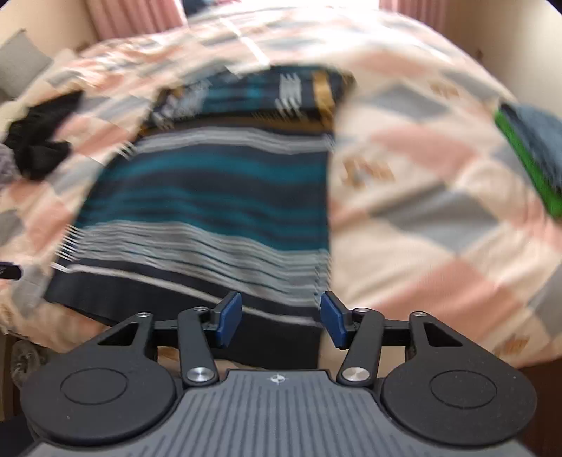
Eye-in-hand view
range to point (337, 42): 628 millimetres
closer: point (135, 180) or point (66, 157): point (135, 180)
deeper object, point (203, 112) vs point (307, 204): point (203, 112)
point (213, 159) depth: 375 millimetres
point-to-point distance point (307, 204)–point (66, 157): 674 millimetres
